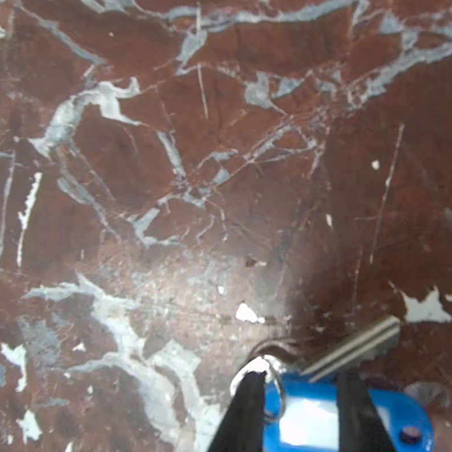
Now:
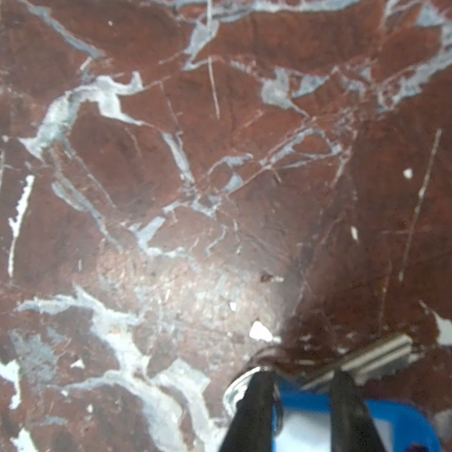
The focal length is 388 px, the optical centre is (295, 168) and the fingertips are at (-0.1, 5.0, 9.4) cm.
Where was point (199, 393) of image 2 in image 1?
[190, 372]
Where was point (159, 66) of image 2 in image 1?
[154, 71]
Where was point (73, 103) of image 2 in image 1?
[77, 107]
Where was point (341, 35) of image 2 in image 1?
[314, 42]
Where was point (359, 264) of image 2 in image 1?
[333, 249]
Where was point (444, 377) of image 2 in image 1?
[412, 352]
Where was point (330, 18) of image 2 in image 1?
[304, 27]
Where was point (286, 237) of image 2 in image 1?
[268, 225]
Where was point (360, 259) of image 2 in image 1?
[334, 243]
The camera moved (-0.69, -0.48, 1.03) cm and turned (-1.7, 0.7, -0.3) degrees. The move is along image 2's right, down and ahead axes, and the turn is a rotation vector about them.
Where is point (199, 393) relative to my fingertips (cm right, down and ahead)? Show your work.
Match in image 1: (190, 372)
Lens distortion: small
Without the rotation = (190, 372) rotated by (1.7, -0.7, 0.3) degrees = (185, 358)
Shift in y = 358 - 393 = -35 px
Pixels from centre = 358 - 168 = 190 px
Depth = (focal length · move down - pixels from centre · move ahead) / shift = (388 · (-0.48) - 190 · 1.03) / (-35) = (-186.24 - 195.7) / (-35) = -381.94 / (-35) = 10.9 cm
Right of the camera ≈ -2.7 cm
Down from the camera ≈ 5.9 cm
From the fingertips = (right, down, depth) - fingertips = (-2.7, 5.9, 10.9) - (-0.1, 5.0, 9.4) = (-2.6, 0.9, 1.5) cm
Is that point where the fingertips would close? maybe
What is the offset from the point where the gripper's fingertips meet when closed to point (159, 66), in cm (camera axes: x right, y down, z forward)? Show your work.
Match in image 1: (154, 71)
Lens distortion: small
Without the rotation = (154, 71) rotated by (1.7, -0.7, 0.3) degrees = (148, 57)
Shift in x = 148 - 159 = -11 px
Pixels from centre = 148 - 295 = -147 px
Depth = (focal length · move right - pixels from centre · move ahead) / shift = (388 · (-0.69) - (-147) · 1.03) / (-11) = (-267.72 - (-151.41)) / (-11) = -116.31 / (-11) = 10.6 cm
Right of the camera ≈ -3.7 cm
Down from the camera ≈ -2.6 cm
From the fingertips = (right, down, depth) - fingertips = (-3.7, -2.6, 10.6) - (-0.1, 5.0, 9.4) = (-3.6, -7.6, 1.2) cm
Is that point where the fingertips would close? no
